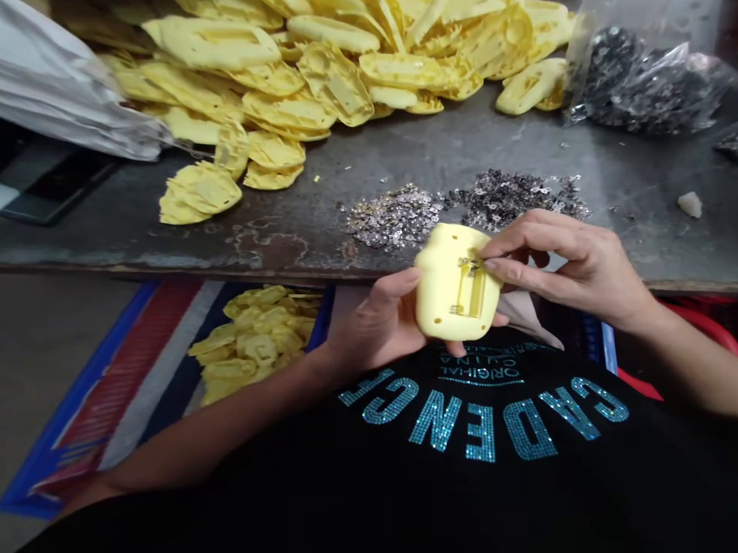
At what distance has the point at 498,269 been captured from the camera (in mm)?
154

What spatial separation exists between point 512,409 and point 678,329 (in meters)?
0.141

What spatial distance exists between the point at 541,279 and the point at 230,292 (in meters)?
1.048

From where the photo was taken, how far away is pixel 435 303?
0.527ft

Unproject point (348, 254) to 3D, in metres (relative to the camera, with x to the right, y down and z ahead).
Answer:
(-0.023, -0.037, 0.352)

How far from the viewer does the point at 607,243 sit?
0.104 m

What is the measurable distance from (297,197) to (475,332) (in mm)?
367

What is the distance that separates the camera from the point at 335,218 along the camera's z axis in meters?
0.379

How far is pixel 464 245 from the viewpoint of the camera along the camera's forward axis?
0.173 metres

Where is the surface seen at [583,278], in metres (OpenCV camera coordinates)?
(0.127, 0.002, 0.119)

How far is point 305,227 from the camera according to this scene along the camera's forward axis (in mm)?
393

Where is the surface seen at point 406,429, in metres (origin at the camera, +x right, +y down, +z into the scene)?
(0.021, 0.113, 0.142)

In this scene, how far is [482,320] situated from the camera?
15.8 centimetres

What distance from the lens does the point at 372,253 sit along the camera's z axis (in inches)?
13.29

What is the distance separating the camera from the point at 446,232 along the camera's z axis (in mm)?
177

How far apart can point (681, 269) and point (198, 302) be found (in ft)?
3.876
